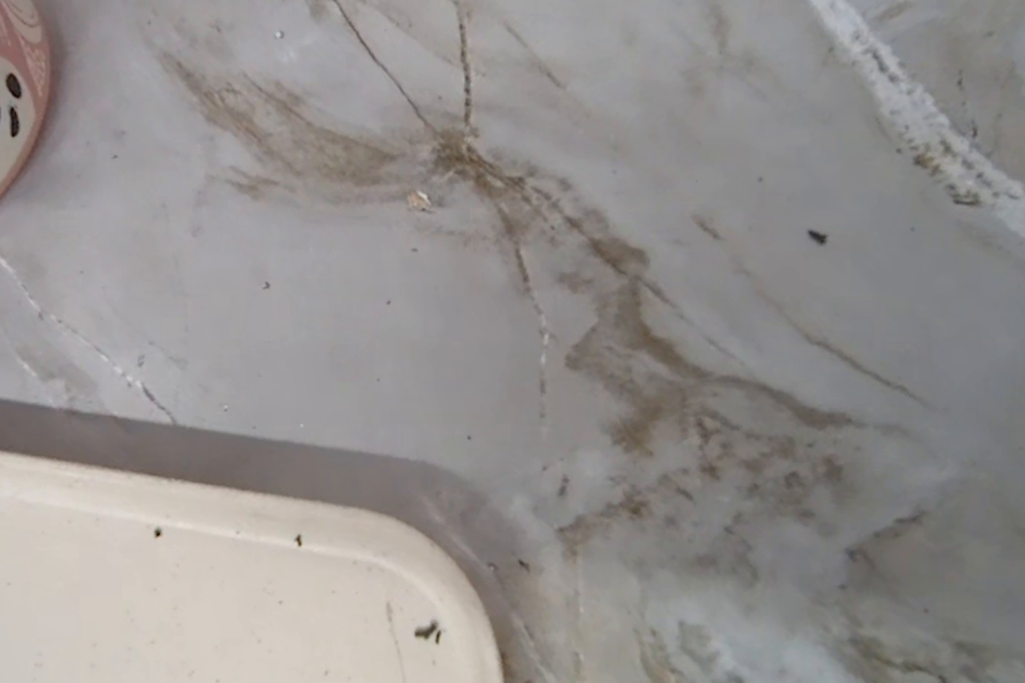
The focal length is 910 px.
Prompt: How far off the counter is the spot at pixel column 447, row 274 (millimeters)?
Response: 0 mm

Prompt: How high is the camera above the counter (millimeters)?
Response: 202 mm

